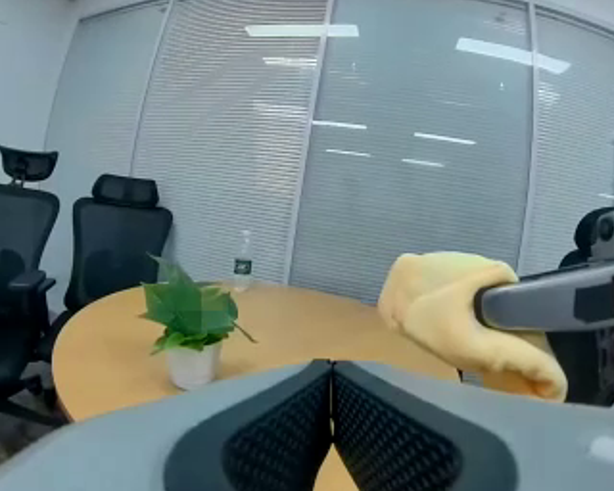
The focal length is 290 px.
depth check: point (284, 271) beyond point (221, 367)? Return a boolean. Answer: True
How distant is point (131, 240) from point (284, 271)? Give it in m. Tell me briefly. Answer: Looks like 0.85m.
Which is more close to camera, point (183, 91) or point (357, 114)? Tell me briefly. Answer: Pretty sure it's point (357, 114).
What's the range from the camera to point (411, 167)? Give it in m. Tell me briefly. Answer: Around 1.29m.
